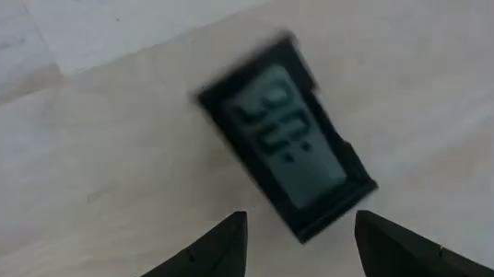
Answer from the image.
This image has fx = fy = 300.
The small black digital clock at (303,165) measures 3.1 centimeters across.
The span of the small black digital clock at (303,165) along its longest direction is 5.9 centimeters.
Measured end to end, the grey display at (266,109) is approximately 4.3 centimeters.
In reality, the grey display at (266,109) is 2.1 centimeters wide.
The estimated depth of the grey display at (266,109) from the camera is 8.9 centimeters.
